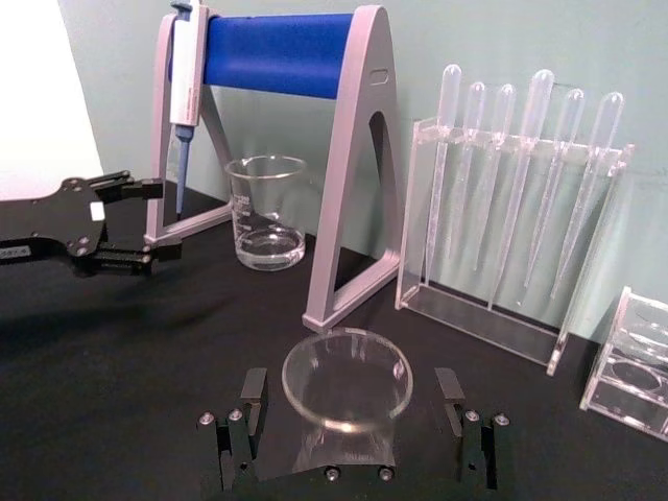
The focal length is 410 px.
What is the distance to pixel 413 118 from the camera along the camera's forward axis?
1.368ft

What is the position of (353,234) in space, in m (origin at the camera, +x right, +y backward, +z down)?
(0.028, -0.527, -0.021)

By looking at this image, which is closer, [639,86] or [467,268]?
[639,86]

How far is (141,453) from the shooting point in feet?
0.893

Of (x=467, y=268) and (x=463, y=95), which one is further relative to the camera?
(x=467, y=268)

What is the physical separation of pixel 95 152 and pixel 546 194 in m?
0.970

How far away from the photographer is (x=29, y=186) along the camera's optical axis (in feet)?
2.886

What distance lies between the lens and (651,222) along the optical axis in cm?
31.8

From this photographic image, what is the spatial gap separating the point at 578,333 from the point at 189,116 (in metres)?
0.444

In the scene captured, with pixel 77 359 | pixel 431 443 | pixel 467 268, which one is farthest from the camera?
pixel 467 268

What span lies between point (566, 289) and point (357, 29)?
29.2 cm

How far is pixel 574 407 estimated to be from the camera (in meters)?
0.309

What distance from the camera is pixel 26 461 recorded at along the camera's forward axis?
0.267 meters

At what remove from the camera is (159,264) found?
0.490 meters

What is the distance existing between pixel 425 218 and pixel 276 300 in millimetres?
172

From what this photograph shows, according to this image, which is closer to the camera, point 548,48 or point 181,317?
point 548,48

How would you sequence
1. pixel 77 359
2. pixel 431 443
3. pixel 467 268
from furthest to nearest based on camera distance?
pixel 467 268
pixel 77 359
pixel 431 443

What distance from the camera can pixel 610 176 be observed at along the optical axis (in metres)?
0.272

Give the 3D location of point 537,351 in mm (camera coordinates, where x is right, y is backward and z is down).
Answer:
(180, -357, 88)

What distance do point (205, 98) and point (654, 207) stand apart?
0.475 m

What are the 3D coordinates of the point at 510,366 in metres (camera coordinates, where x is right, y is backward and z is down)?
(0.151, -0.345, 0.098)

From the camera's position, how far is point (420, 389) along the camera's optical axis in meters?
0.325

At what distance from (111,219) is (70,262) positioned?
1.151 feet
